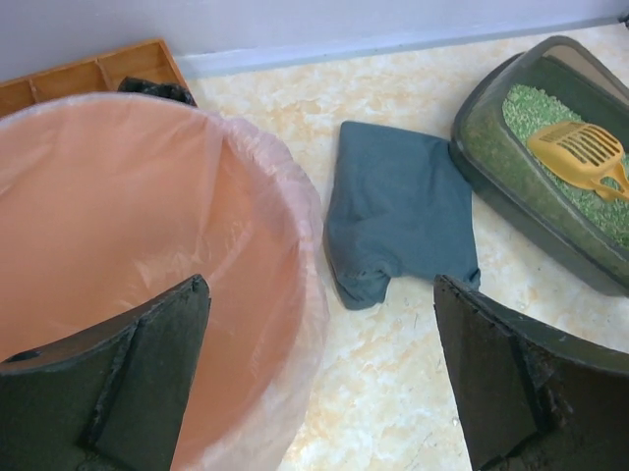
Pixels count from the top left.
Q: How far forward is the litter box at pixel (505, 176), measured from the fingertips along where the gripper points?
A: 11.0 inches
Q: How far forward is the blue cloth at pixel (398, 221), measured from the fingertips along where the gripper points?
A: 9.0 inches
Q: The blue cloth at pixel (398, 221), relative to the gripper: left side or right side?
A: right
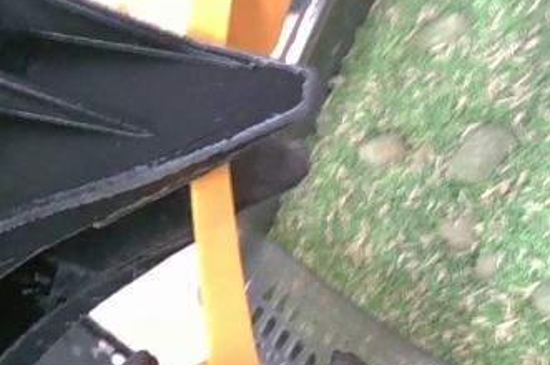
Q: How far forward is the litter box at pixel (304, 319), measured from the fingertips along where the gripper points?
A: 4.8 inches
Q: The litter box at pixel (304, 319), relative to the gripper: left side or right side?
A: right
